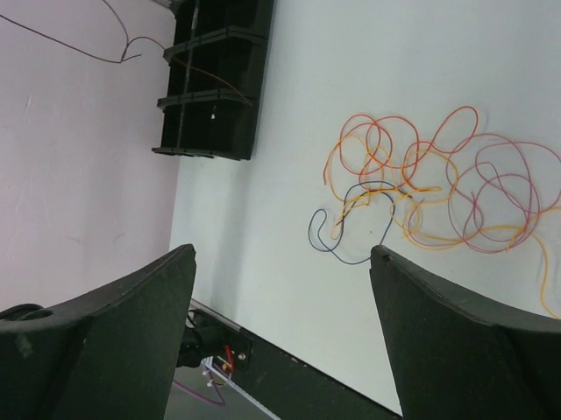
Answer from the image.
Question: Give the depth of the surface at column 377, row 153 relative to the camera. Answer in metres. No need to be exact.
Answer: 0.52

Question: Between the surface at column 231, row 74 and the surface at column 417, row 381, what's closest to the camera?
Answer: surface at column 417, row 381

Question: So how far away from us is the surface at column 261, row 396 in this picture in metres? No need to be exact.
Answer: 0.66

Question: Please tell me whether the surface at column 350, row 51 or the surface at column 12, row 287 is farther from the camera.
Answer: surface at column 12, row 287

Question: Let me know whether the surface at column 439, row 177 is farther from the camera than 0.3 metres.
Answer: Yep.

